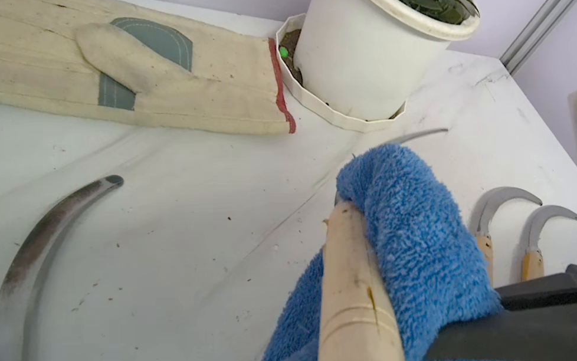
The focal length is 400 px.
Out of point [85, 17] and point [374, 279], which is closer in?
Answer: Point [374, 279].
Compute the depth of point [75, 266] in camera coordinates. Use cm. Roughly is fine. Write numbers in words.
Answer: Twenty-eight centimetres.
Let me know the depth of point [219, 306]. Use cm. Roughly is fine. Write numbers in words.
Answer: Twenty-eight centimetres.
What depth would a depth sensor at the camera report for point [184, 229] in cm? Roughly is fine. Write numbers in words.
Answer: Thirty-one centimetres.
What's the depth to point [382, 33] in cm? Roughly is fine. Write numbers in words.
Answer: Thirty-four centimetres.
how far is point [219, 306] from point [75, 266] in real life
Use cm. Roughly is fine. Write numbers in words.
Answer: Nine centimetres.
